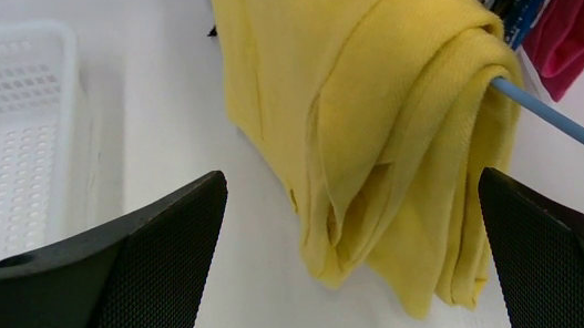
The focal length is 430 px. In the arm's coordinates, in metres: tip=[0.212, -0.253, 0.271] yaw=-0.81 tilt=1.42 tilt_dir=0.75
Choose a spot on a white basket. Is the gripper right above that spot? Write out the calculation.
White basket: pixel (26, 142)
Spot straight below the gripper: (344, 303)
Offset right in the image ≈ -0.324 m
Offset up in the image ≈ 0.153 m
Image right, in the arm's axes = (cos(yaw), sin(yaw)) = (cos(-0.81), sin(-0.81)) = (0.689, -0.724)
Image up, in the arm's axes = (-sin(yaw), cos(yaw)) = (0.724, 0.689)
Move = offset right × image right + offset up × image up = -0.324 × (0.689, -0.724) + 0.153 × (0.724, 0.689) = (-0.112, 0.340) m
New position = tip + move = (0.212, -0.253) + (-0.112, 0.340) = (0.100, 0.087) m
Length of the move = √((-0.112)² + 0.340²) = 0.358 m
Lined up (within 0.02 m)? 0.358 ≥ 0.02, so no
